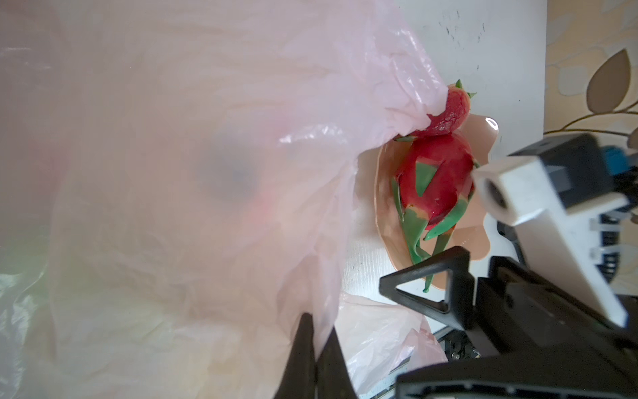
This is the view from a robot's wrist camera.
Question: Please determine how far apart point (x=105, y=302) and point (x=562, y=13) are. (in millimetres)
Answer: 933

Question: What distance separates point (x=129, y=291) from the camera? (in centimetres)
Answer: 21.5

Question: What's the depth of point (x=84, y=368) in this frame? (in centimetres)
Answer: 20.3

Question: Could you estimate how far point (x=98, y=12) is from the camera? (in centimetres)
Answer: 19.2

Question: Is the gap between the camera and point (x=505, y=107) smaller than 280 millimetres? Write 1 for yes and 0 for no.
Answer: 0

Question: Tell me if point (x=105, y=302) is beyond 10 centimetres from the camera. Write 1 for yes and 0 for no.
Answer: 1

